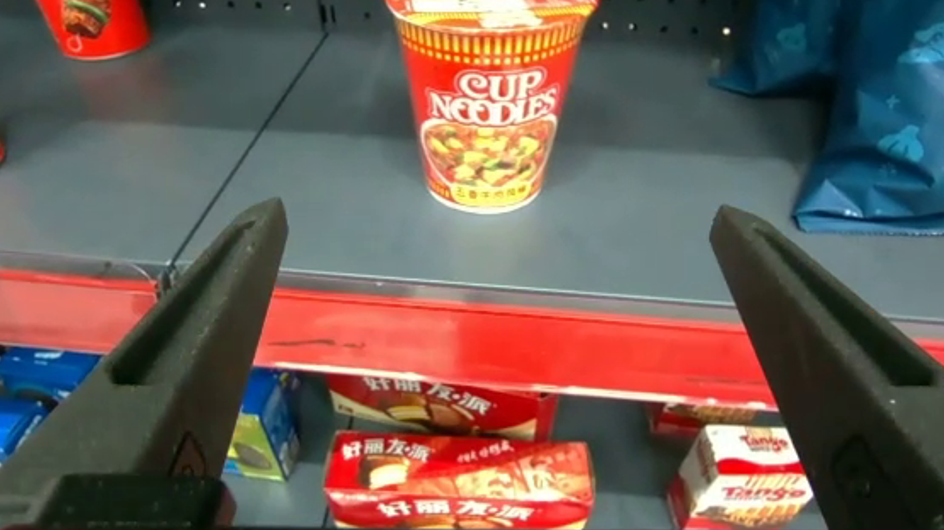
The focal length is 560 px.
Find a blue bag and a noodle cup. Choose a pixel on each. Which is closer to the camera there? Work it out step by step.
Blue bag: at (910, 170), depth: about 27.0 cm
Noodle cup: at (490, 12), depth: about 23.4 cm
Depths: 23.4 < 27.0
Answer: noodle cup
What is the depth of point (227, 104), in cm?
38.4
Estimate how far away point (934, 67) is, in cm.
26.1
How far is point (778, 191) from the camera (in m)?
0.320
